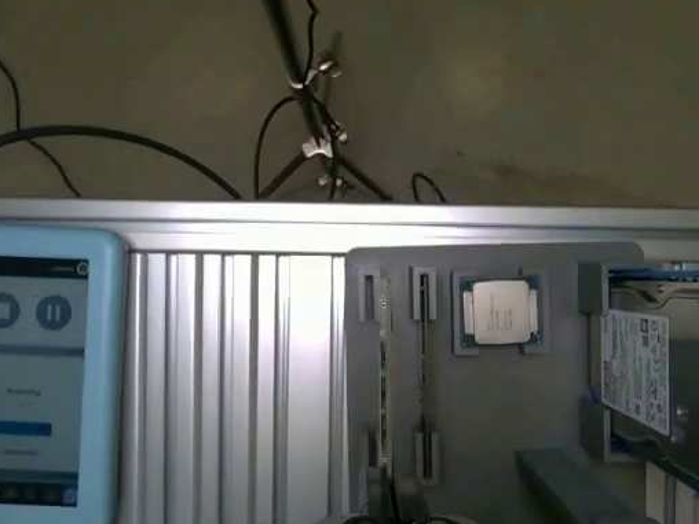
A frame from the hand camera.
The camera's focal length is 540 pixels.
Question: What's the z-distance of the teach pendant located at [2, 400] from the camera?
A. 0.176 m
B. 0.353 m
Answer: B.

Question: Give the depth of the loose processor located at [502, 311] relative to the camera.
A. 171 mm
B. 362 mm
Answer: B.

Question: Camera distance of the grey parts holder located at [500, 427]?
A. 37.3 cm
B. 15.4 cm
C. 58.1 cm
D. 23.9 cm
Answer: A.

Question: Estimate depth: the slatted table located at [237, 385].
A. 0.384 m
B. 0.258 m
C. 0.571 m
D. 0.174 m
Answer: A.

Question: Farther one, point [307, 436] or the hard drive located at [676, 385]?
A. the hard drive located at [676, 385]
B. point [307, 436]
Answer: B.

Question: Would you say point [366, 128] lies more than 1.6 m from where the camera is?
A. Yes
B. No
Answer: B.

